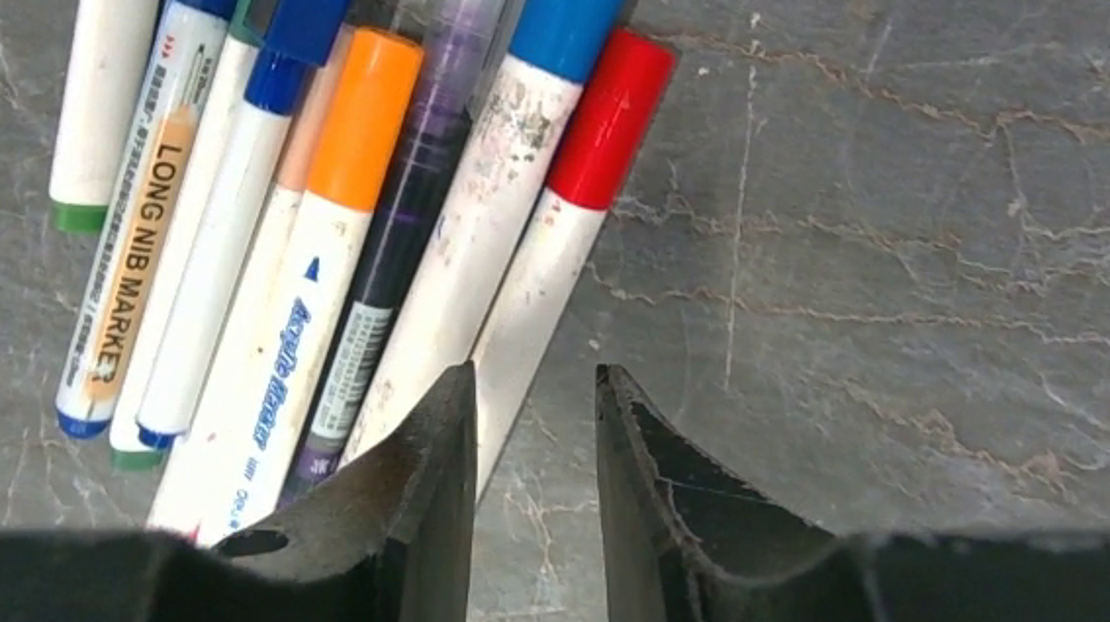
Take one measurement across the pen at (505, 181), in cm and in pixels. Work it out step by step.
Real span ≈ 1.5 cm
Opposite edges: (461, 164), (537, 194)
Span in pixels = √((537 - 461)² + (194 - 164)²) = 82 px
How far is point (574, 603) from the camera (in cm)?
18.4
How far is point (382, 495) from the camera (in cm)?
8.8
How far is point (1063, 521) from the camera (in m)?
0.169
